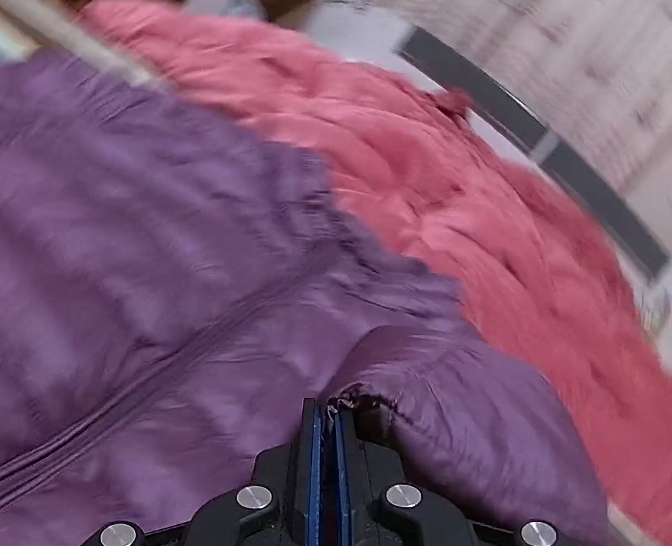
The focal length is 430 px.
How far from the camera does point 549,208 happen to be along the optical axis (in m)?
1.660

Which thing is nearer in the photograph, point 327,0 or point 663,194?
point 663,194

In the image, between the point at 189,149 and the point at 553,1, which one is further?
the point at 553,1

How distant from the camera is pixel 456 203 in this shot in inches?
27.67

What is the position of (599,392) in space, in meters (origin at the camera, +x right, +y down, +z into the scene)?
(0.377, 0.162, 0.526)

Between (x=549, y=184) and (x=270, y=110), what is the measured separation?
1.726 metres

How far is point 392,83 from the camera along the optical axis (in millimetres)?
1466

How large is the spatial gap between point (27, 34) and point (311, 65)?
575mm

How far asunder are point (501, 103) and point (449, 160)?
5.066ft

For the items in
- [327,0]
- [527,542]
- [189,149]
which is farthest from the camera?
[327,0]

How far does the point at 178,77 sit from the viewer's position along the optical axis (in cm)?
50.4

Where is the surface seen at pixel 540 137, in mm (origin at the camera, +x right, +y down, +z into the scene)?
(1024, -697, 1960)

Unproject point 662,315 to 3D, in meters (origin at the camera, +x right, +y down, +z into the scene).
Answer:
(1.742, 0.188, 1.851)

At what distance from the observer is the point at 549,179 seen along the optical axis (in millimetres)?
1982

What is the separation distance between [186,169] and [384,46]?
223.8 cm

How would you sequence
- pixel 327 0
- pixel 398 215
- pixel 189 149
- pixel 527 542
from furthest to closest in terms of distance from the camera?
pixel 327 0 → pixel 398 215 → pixel 189 149 → pixel 527 542

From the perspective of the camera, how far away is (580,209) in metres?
1.830

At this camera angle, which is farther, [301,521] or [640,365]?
[640,365]

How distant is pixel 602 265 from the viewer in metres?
1.590

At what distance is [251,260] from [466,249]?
0.432 metres

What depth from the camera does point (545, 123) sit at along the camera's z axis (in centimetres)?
195.2

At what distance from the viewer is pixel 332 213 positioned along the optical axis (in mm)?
287

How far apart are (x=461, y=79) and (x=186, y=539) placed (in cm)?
232.8
